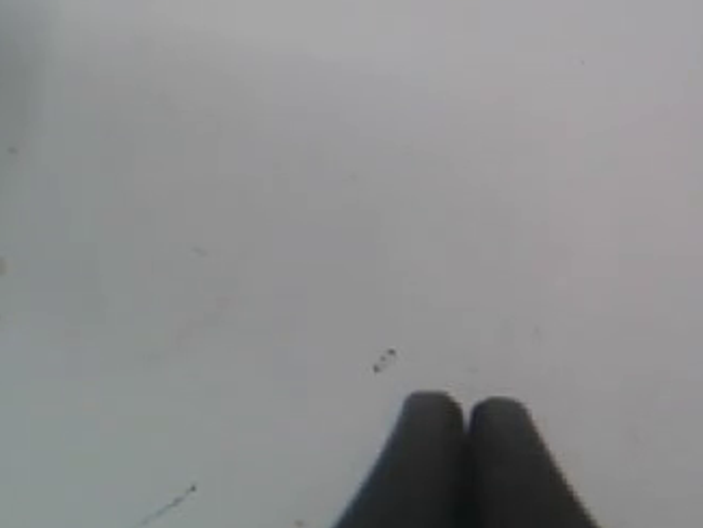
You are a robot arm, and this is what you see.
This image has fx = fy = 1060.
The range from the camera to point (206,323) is 30.5cm.
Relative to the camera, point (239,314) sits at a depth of 30.6cm.
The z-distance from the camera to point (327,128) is 32.6cm.
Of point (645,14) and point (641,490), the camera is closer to point (641,490).
